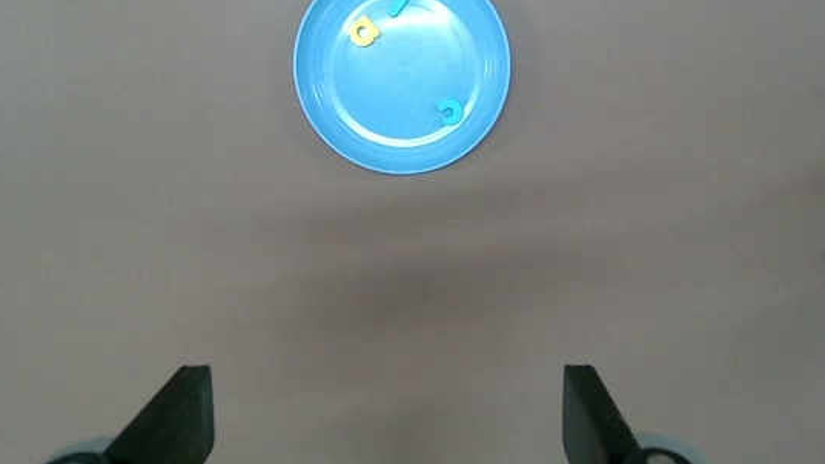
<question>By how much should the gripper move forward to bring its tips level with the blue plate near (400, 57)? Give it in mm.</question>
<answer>405 mm</answer>
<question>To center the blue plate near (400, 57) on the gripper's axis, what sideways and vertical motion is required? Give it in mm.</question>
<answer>left: 16 mm, then up: 116 mm</answer>
